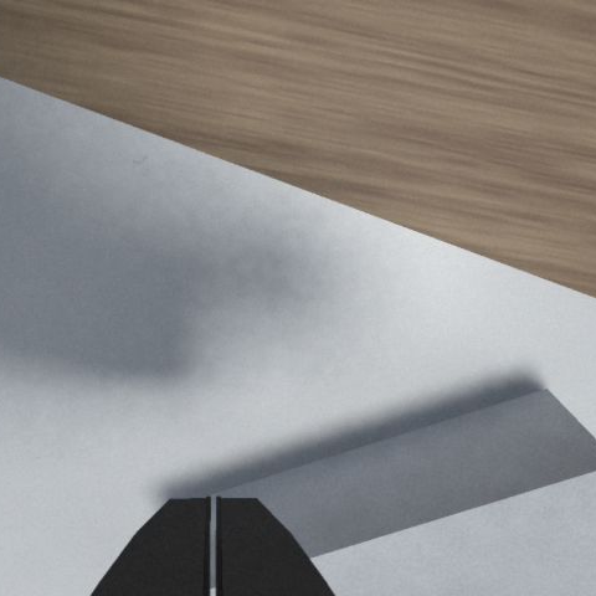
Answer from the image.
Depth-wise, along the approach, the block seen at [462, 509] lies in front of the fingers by 0.8 inches.
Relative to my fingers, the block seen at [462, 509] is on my right.
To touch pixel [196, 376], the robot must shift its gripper 0.2 inches to the left, 0.2 inches up and 2.2 inches forward.
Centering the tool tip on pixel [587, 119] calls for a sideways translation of 3.5 inches to the right.
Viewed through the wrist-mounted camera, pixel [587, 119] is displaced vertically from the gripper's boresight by 2.8 inches up.
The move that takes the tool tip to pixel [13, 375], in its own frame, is 2.0 inches to the left, 0.3 inches up and 2.2 inches forward.
